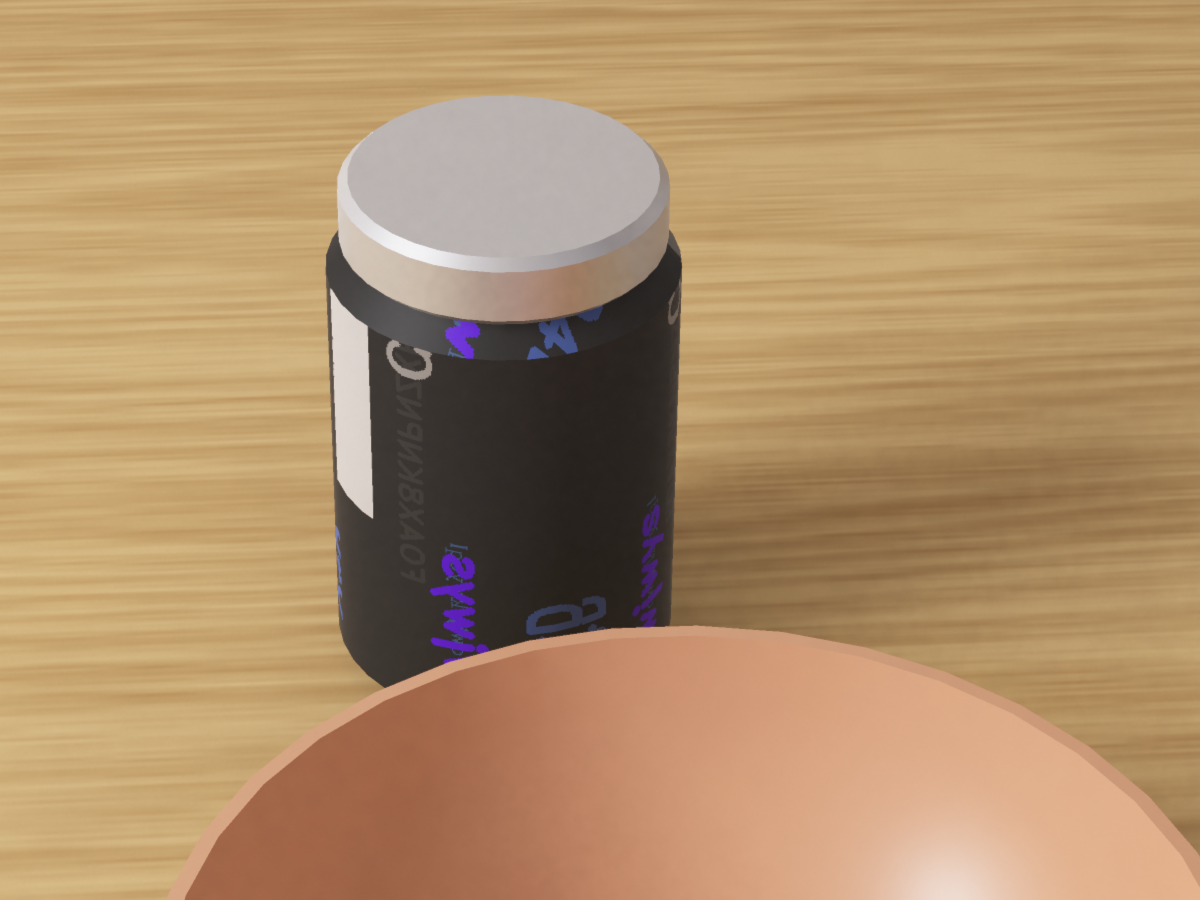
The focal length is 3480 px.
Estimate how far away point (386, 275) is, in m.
0.66
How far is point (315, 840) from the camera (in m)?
0.63
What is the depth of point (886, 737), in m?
0.65
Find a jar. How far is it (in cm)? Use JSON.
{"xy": [501, 382], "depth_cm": 66.4}
